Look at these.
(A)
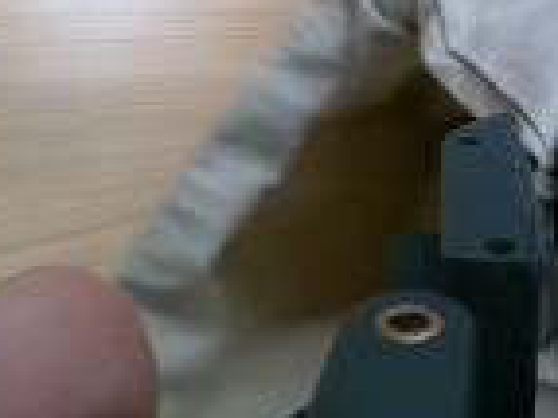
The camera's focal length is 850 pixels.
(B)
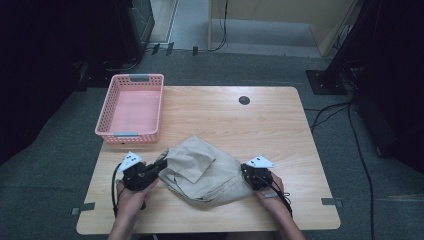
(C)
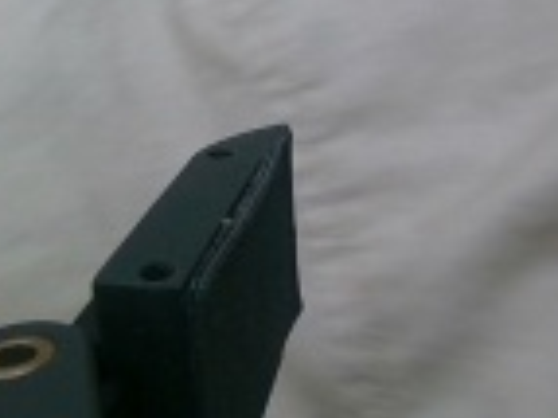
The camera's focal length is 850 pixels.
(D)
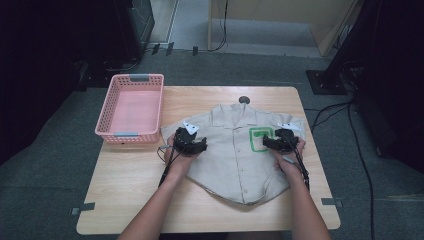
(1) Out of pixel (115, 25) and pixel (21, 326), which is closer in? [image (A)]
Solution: Pixel (21, 326)
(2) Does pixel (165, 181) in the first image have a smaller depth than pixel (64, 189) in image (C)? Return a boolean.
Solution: False
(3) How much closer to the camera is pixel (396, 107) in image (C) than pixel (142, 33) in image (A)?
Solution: 0.079 m
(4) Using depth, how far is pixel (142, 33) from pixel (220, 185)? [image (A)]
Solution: 0.088 m
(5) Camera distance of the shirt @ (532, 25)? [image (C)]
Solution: 0.148 m
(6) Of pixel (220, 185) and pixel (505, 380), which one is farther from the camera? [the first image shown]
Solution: Pixel (220, 185)
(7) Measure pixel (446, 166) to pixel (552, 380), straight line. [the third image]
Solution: 0.039 m
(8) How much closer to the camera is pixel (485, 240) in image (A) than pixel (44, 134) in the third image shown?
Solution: 0.075 m
